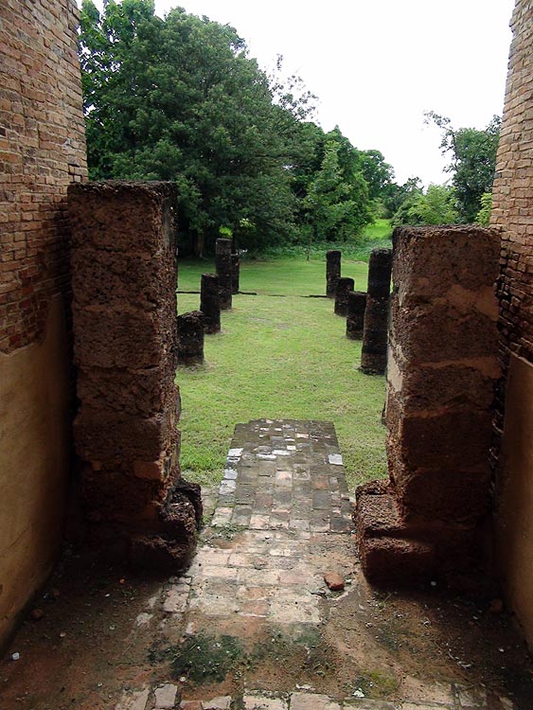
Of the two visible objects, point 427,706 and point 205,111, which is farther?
point 205,111

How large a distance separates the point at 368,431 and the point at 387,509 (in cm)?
349

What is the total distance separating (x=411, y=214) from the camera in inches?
984

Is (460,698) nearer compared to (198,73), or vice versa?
(460,698)

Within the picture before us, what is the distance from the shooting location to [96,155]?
24.1 m

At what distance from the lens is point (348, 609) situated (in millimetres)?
4109

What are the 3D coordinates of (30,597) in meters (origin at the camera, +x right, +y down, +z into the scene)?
(-1.65, 1.70, 3.98)

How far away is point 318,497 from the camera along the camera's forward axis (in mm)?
5941

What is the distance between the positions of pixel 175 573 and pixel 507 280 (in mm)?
3394

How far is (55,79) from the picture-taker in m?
4.22

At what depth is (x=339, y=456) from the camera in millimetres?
7090

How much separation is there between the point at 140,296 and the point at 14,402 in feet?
3.62

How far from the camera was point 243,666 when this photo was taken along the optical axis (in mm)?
3531

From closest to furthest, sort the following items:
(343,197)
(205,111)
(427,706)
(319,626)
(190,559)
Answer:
(427,706) → (319,626) → (190,559) → (205,111) → (343,197)

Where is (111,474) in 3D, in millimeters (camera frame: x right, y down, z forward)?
(-1211, 934, 4438)

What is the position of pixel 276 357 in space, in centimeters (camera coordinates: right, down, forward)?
(22, 5, 1193)

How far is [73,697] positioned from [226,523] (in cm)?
224

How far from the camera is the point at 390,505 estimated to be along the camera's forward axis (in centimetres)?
468

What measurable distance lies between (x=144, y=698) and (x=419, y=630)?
1862mm

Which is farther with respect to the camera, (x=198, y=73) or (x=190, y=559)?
(x=198, y=73)

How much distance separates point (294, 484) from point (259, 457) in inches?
33.4

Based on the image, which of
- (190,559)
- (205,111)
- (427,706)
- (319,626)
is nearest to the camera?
(427,706)

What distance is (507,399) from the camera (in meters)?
4.20
